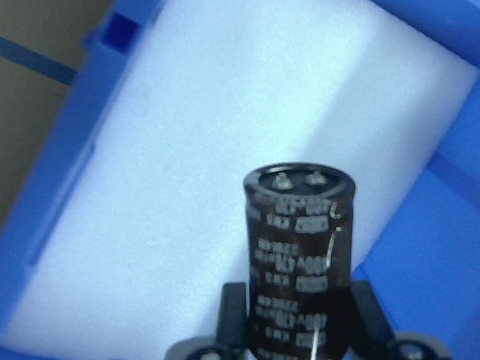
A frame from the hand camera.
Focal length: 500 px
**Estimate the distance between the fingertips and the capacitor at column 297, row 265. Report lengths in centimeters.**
3.8 cm

